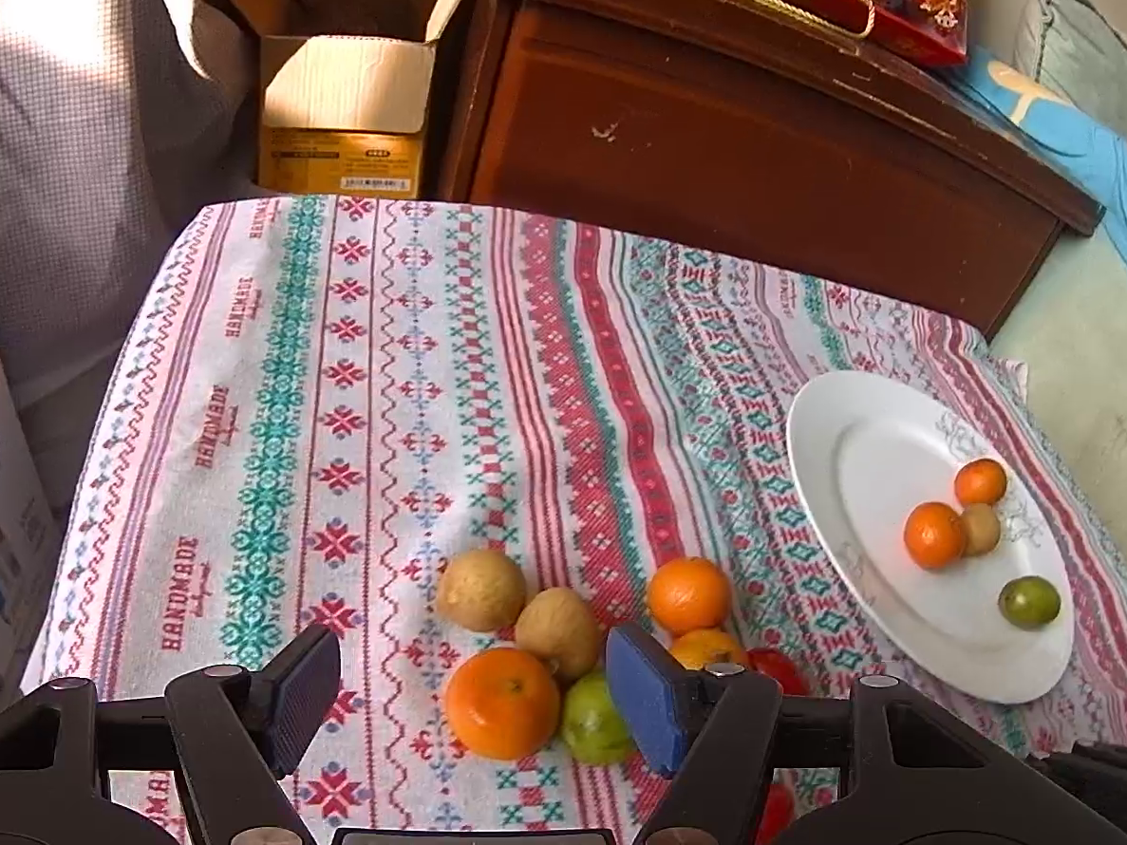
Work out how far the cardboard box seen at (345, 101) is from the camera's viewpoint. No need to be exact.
45 centimeters

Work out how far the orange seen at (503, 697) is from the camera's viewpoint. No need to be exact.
19 centimeters

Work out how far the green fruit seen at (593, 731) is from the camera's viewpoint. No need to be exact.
19 centimeters

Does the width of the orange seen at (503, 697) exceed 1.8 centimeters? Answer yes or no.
yes

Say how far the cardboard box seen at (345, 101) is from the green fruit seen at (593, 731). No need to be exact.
45 centimeters

